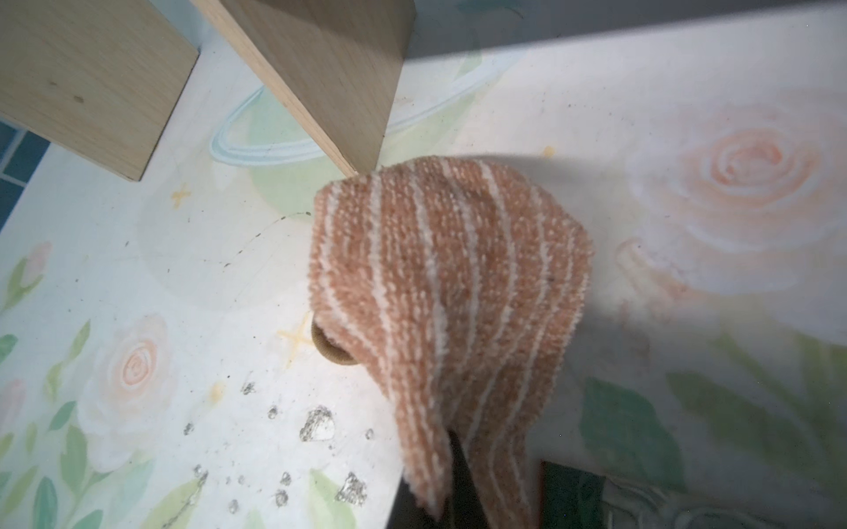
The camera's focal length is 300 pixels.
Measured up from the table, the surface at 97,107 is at 5 centimeters.
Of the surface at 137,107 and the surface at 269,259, the surface at 137,107 is higher.
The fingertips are 5 centimeters off the table.
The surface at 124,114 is 3 centimeters above the table.
